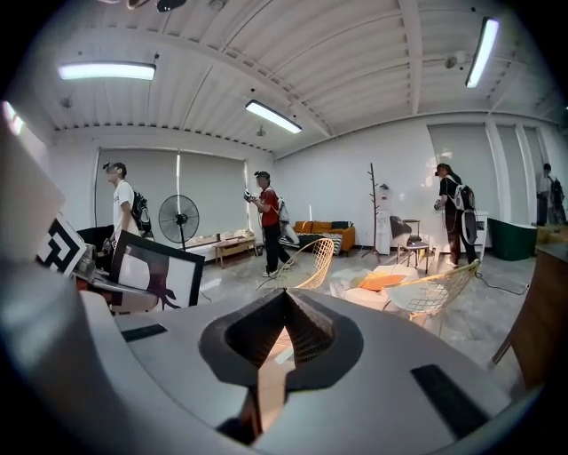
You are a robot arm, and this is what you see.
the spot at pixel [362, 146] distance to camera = 2.48m
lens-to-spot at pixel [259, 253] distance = 3.18m
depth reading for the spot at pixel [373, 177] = 2.03m
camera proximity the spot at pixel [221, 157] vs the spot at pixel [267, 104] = the spot at pixel [267, 104]
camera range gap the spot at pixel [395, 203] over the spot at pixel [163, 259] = 2.03m
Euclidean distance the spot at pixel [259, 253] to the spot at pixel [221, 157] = 2.62m
